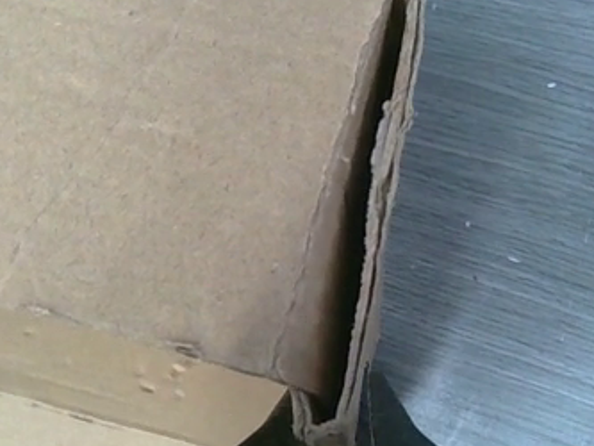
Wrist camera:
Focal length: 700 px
**What is the distance between the camera and pixel <468, 211>, in meters?**
0.261 metres

**Looking at this photo, what's the depth of pixel <134, 84>, in meters?**
0.091 metres

**From where this photo was taken, how far away is pixel <38, 66>, in meters?**
0.093 metres

**Please verify whether the lens is less than 0.4 metres from pixel <537, 334>. (Y/N)**
Y

**Please report the distance between the lens and pixel <261, 332>. In meters, please.**
0.077 metres

**Depth estimate for pixel <436, 111>, please. In meters, please.**
0.267 metres

